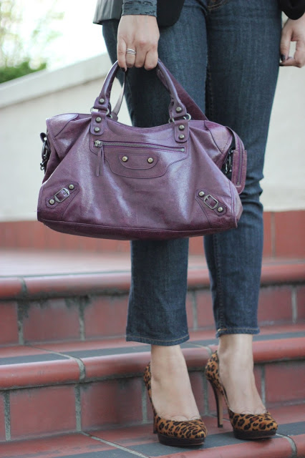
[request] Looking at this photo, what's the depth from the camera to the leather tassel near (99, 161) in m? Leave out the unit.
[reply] 1.71
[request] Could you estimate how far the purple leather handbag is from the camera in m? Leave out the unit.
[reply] 1.71
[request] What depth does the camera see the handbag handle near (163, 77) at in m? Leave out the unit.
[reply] 1.73
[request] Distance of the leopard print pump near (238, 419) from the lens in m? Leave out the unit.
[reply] 1.84
